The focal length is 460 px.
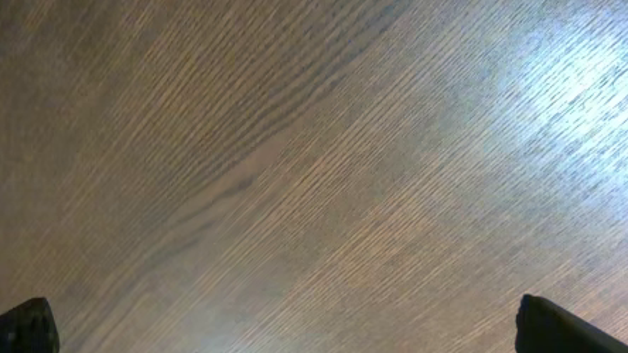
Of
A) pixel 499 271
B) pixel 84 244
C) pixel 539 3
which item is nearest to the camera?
pixel 539 3

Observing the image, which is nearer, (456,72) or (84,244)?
(456,72)

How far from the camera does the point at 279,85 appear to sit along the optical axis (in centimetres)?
23.5

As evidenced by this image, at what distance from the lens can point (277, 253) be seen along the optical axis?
0.28 metres

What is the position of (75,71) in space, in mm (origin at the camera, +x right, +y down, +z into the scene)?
(-123, -54, 225)

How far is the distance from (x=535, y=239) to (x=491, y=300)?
0.05 m

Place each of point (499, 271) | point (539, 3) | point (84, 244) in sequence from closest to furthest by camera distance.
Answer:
point (539, 3), point (84, 244), point (499, 271)

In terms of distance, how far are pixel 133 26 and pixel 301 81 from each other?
0.290 ft

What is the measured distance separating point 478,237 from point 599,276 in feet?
0.28

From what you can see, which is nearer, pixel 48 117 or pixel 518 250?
pixel 48 117

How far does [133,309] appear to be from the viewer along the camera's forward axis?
11.67 inches

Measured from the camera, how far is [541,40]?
234 millimetres

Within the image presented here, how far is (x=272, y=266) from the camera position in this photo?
0.29m

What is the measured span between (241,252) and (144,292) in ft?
0.23

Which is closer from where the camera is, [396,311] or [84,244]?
[84,244]

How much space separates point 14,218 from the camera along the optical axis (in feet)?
0.85

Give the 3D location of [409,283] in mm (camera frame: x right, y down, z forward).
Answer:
(59, 67, 298)

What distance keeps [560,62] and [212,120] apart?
0.18m

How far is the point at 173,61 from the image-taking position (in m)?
0.23

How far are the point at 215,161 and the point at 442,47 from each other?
0.13 m

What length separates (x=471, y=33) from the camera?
23.0 centimetres

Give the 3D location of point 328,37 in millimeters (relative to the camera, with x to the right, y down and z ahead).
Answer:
(7, -69, 226)

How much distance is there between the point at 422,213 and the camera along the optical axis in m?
0.28
